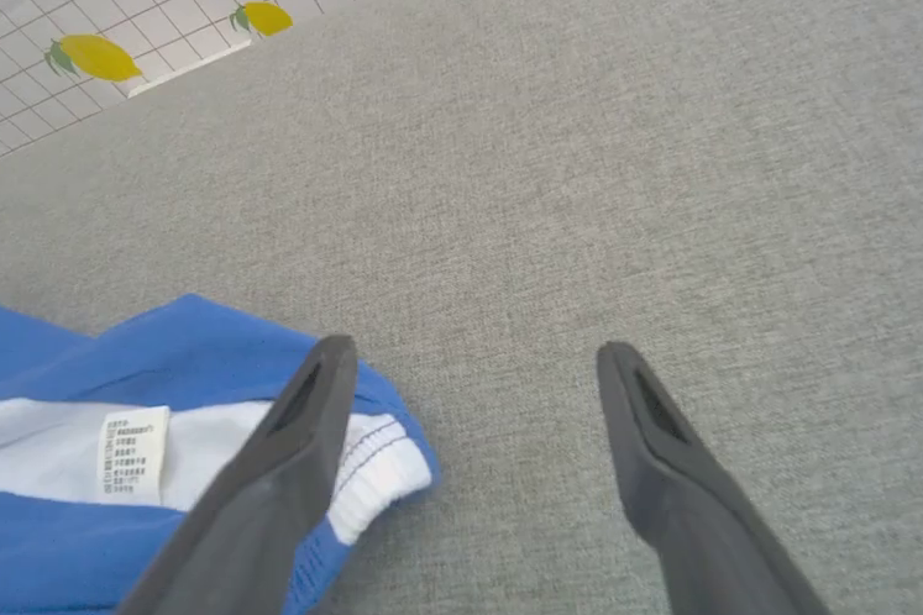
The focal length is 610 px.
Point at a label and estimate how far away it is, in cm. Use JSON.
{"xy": [132, 442], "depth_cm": 17.3}
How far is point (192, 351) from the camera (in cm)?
18.5
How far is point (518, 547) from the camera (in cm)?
14.4
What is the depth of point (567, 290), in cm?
17.4
